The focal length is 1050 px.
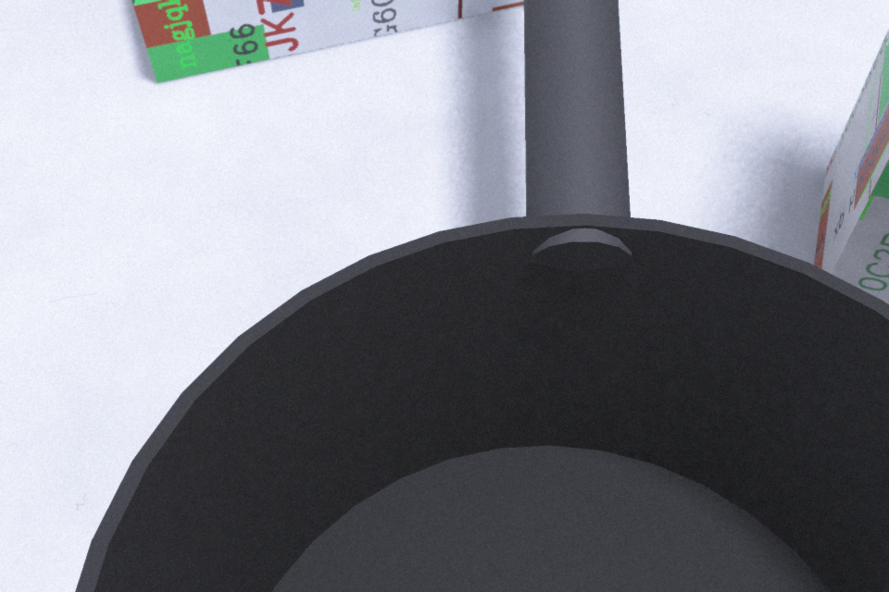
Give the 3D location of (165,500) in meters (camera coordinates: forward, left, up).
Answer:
(0.188, 0.050, -0.037)

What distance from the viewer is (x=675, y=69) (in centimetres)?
36.8

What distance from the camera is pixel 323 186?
0.338 m

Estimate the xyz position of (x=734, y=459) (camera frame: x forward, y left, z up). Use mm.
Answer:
(257, -71, -40)

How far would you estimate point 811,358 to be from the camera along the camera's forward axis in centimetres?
21.5

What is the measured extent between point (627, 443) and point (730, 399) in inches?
1.57

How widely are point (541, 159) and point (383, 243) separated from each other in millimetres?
113

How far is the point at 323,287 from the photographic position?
0.651 feet

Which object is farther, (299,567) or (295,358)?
(299,567)

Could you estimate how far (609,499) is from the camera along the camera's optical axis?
271mm

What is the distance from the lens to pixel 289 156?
1.132 feet

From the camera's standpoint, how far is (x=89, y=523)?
27.2 cm

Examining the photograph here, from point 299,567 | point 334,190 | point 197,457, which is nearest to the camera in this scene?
point 197,457

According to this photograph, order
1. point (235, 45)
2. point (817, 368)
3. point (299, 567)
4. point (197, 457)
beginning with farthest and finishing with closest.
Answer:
point (235, 45) > point (299, 567) > point (817, 368) > point (197, 457)

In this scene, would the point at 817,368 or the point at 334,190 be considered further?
the point at 334,190

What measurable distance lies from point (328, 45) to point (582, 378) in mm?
180

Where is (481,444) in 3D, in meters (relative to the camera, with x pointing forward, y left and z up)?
(0.275, -0.010, -0.039)

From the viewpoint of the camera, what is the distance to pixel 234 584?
0.233 metres

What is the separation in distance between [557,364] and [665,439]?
0.040 metres

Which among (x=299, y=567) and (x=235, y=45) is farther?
(x=235, y=45)

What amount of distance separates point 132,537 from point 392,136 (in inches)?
7.86

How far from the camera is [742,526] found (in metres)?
0.267

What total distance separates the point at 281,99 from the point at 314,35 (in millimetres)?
27
